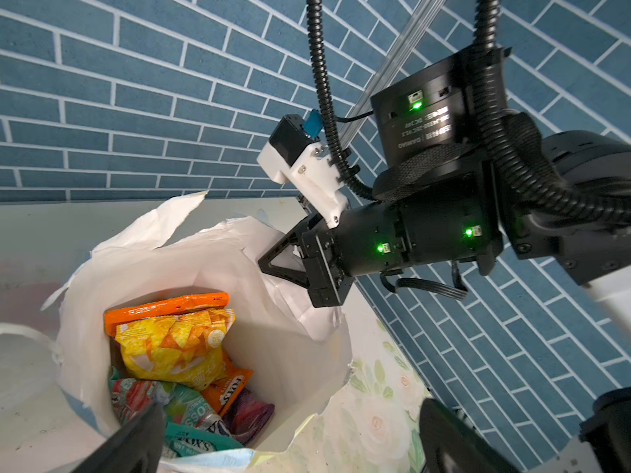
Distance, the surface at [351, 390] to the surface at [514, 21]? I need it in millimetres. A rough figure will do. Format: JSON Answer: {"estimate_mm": 744}
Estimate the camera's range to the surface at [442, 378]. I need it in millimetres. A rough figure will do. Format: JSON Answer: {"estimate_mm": 731}
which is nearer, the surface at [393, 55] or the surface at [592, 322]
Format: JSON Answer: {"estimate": "surface at [592, 322]"}
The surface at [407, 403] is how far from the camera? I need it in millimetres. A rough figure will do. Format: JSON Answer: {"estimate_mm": 615}
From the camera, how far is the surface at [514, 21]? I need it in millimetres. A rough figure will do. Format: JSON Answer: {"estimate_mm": 566}
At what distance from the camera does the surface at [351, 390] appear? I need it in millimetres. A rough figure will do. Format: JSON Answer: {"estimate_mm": 544}
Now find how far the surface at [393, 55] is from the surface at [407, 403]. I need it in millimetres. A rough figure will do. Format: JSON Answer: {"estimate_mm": 772}
